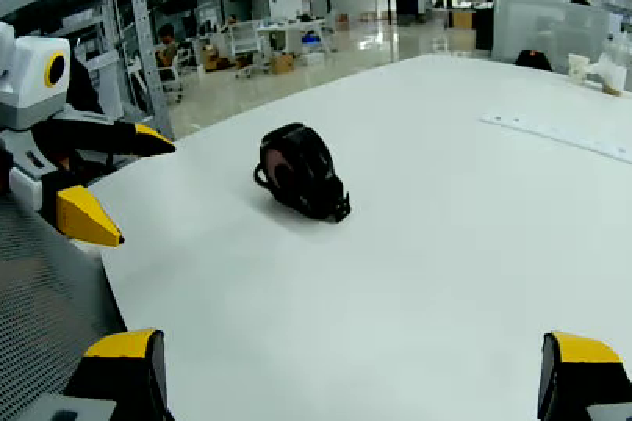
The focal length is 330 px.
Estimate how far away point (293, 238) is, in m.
0.308
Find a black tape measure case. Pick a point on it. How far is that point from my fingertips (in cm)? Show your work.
Where the fingertips would meet: at (365, 326), depth ≈ 12.5 cm
Black tape measure case: at (293, 169), depth ≈ 32.1 cm
Forward = object depth - fingertip depth = 32.1 - 12.5 = 19.6 cm
Right of the fingertips ≈ -6.5 cm
Down from the fingertips ≈ -6.7 cm
Straight-line distance = sqrt(forward^2 + right^2 + down^2) = sqrt(19.6^2 + (-6.5)^2 + (-6.7)^2) = 21.7 cm
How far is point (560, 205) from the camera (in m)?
0.311
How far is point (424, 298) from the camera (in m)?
0.234
